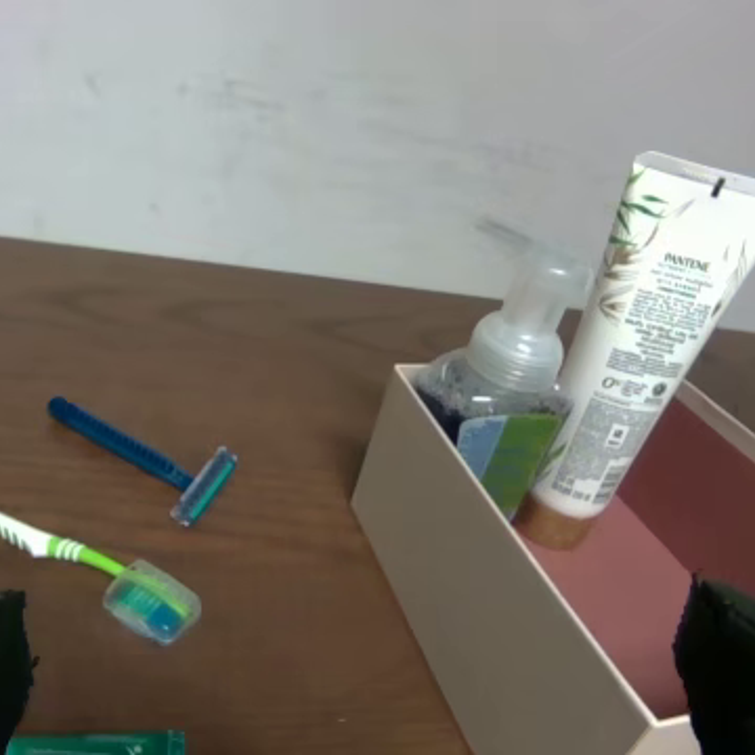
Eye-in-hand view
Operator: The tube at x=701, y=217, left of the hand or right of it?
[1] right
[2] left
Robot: 1
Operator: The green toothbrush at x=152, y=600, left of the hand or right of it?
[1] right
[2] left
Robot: 2
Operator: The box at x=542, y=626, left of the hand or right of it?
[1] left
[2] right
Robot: 2
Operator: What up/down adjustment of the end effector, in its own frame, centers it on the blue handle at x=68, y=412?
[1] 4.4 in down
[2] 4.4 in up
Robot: 1
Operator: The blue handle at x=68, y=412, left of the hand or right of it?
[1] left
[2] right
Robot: 1
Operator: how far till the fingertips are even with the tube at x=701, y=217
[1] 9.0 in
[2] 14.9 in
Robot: 1
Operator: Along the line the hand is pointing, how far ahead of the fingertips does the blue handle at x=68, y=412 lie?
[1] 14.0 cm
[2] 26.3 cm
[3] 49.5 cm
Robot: 2
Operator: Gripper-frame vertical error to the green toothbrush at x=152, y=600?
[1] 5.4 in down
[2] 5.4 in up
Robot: 1
